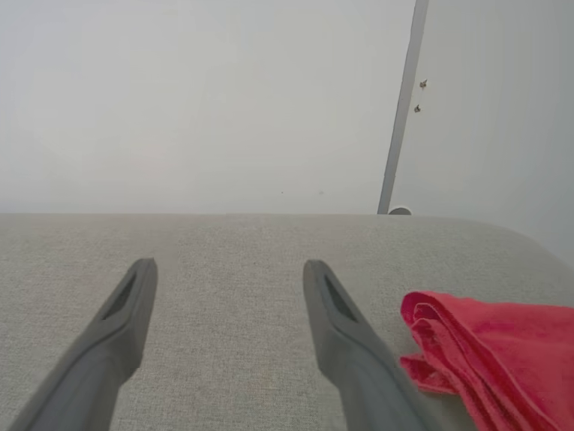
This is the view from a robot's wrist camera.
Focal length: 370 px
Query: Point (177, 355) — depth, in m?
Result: 0.249
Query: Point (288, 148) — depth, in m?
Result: 0.593
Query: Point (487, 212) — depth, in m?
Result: 0.684
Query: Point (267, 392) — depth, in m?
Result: 0.232
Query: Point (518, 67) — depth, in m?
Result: 0.567
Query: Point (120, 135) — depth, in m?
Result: 0.523
